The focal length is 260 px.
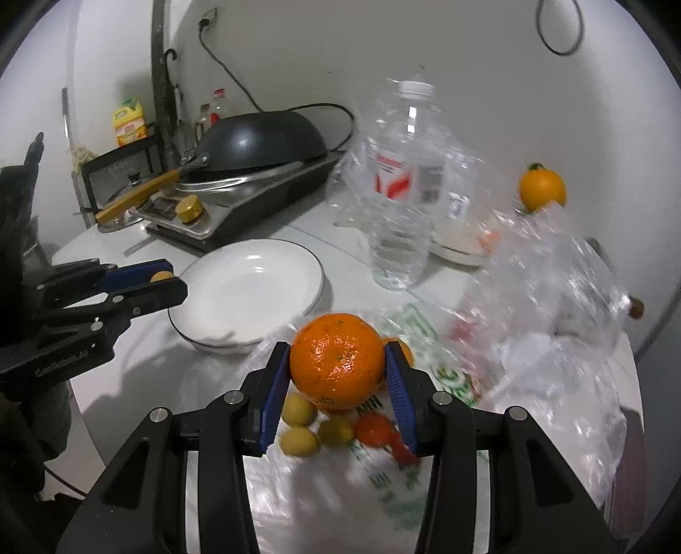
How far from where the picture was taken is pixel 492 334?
0.178 meters

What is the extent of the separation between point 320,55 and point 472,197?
1.708 ft

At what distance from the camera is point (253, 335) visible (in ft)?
0.796

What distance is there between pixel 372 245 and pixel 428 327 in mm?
116

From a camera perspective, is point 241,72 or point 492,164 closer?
point 492,164

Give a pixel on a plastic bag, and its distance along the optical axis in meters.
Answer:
[384, 482], 0.141 meters

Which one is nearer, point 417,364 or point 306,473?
point 306,473

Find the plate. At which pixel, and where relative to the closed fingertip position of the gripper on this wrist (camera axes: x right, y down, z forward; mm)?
(239, 294), offset (-114, -18, 162)

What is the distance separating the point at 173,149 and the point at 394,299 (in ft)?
3.640

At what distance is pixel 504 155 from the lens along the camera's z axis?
1.344 ft

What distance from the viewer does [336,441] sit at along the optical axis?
0.155 meters

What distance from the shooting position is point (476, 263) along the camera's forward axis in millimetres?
310

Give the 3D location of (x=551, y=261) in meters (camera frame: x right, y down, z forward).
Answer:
(0.170, -0.014, 0.155)

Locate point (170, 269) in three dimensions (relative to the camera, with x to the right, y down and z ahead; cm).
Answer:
(-12.1, -0.7, 16.4)

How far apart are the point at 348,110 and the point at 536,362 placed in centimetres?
61.7

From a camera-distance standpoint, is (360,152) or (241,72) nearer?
(360,152)

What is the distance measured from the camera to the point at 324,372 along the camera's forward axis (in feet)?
0.326

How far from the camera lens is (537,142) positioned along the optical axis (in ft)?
1.152

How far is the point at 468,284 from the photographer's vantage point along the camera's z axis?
8.59 inches
